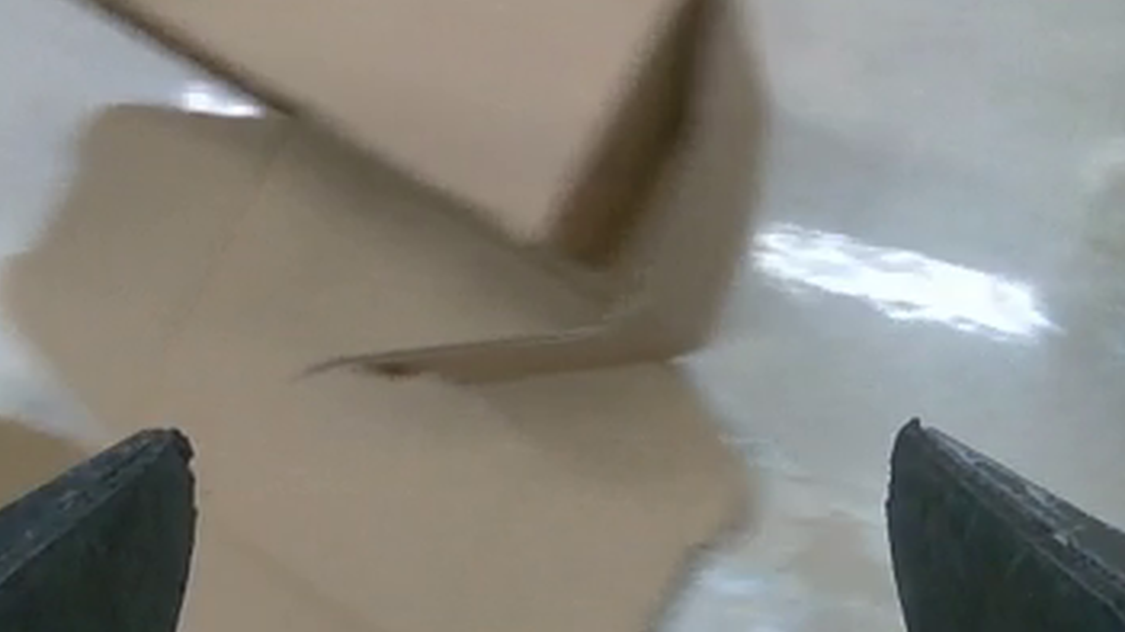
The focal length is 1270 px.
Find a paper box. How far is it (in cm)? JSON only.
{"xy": [411, 293], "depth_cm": 31.6}
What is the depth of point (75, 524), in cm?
11.3
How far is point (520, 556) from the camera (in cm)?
30.4
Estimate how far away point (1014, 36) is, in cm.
29.2
